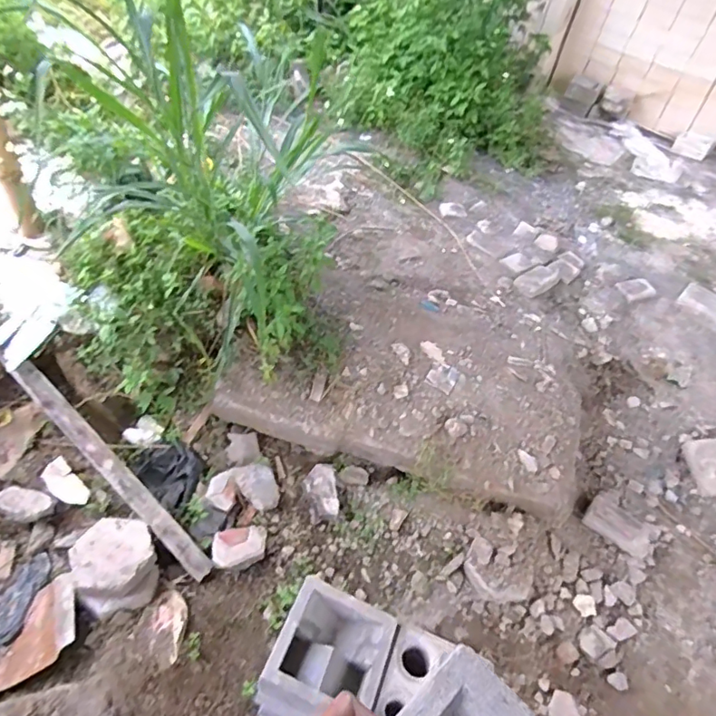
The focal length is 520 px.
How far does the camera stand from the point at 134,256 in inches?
64.27

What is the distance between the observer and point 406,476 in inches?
68.02

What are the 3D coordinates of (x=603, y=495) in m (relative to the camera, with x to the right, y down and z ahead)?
(0.851, 0.477, 1.795)

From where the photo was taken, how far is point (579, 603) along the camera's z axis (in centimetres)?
158.1

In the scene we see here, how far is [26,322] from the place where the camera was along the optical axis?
1504 millimetres

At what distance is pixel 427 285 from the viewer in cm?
207.8

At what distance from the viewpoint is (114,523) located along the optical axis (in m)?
1.463

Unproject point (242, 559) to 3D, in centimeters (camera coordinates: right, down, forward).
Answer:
(-33.6, 58.6, 150.4)

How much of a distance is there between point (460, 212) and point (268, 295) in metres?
1.390

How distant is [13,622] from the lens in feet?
4.388

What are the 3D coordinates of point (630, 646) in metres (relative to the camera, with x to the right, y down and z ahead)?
(0.797, 0.844, 1.513)

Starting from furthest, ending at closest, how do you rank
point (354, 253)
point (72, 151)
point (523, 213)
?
point (523, 213), point (354, 253), point (72, 151)

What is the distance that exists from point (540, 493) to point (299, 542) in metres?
0.766

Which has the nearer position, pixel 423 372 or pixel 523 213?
pixel 423 372

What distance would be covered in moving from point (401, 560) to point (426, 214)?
1.654 m

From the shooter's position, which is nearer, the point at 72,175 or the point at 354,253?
the point at 72,175

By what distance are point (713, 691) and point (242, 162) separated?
2.463 meters

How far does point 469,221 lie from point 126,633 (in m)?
2.117

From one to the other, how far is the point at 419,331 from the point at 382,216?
88.0 centimetres

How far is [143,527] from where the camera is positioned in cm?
145.0

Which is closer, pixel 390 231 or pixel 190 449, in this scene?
pixel 190 449

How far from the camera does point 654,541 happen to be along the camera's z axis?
1737mm

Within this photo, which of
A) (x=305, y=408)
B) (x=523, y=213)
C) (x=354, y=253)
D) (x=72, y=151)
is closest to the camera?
(x=305, y=408)
